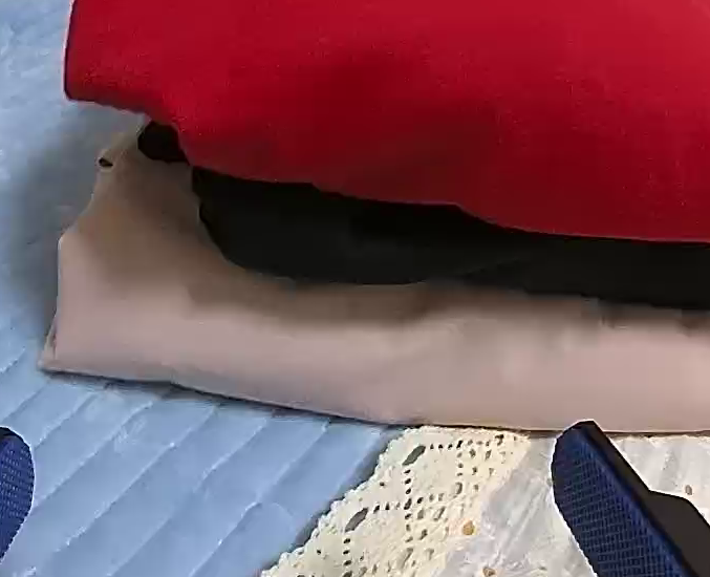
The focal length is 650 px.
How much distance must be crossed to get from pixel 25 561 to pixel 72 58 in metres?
0.142

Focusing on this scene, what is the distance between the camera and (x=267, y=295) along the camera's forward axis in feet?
0.654

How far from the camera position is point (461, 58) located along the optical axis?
0.149 metres

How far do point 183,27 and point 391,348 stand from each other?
0.116m

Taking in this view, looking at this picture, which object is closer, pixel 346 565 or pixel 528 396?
pixel 346 565

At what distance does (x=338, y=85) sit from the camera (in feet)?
0.489

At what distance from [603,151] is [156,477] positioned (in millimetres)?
159

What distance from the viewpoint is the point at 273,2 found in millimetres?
151

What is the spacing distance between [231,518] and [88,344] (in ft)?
0.242

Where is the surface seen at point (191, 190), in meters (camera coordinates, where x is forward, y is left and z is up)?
(0.201, 0.053, 0.032)

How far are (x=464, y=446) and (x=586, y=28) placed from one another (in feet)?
0.450

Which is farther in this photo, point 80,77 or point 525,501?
point 525,501

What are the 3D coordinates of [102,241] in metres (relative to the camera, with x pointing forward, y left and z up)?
(0.194, 0.081, 0.015)

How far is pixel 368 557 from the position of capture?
172 mm

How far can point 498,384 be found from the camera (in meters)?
0.216

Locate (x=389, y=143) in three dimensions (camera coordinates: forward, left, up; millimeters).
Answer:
(157, -9, 36)

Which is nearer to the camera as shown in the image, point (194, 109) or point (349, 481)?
point (194, 109)

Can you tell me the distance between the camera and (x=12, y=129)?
0.330 meters

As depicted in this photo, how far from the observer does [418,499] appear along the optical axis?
19.2 centimetres

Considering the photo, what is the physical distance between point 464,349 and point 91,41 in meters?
0.150

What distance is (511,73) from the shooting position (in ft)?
0.494
